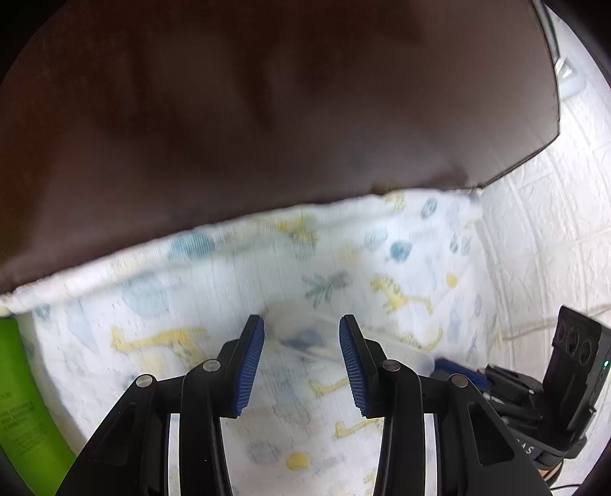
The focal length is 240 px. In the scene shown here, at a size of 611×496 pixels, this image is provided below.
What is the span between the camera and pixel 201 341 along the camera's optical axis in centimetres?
11.9

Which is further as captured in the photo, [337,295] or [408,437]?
[337,295]

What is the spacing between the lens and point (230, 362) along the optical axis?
75 millimetres

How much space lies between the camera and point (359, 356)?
7.9 cm

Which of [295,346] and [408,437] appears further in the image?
[295,346]

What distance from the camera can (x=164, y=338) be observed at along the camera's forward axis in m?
0.112

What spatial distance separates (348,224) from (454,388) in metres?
0.128

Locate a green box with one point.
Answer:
[23, 400]

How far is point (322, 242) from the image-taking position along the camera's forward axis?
0.155 m

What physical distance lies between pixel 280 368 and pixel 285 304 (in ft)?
0.132

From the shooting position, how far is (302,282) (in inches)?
5.75

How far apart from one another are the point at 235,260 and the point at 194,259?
0.081ft

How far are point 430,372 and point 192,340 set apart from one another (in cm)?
18.3

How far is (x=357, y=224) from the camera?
0.165 meters

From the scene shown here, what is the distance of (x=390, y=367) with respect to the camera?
0.069 meters

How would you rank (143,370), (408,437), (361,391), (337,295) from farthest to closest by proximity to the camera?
(337,295)
(143,370)
(361,391)
(408,437)

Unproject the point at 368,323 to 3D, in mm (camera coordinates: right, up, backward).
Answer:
(44, -47, -154)

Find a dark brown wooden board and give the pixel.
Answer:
(267,107)

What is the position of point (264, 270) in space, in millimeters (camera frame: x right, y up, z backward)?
(-24, -8, -140)
